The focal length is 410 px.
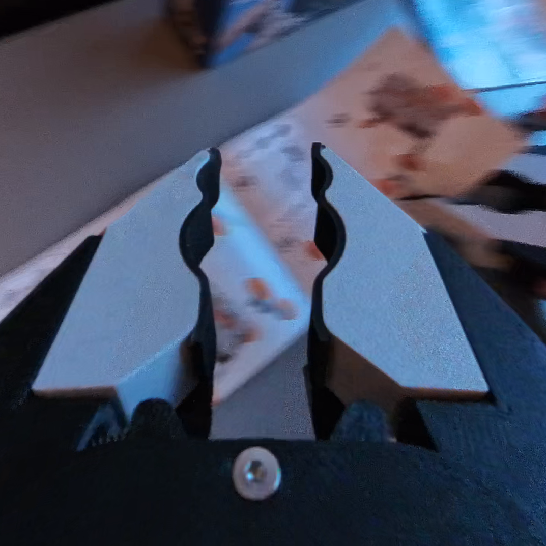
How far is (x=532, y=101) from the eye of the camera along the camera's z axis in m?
0.376

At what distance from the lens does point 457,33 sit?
35.6 cm

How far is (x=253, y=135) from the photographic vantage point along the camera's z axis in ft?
0.905

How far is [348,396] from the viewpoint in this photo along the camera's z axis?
78 mm

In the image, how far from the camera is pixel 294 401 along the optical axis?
27.0 centimetres

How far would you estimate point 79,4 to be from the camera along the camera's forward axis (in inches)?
10.44

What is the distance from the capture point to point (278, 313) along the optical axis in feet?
0.854

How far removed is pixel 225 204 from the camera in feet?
0.864

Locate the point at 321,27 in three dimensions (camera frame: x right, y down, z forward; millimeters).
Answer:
(42, -212, 315)

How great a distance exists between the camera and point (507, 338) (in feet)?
0.245
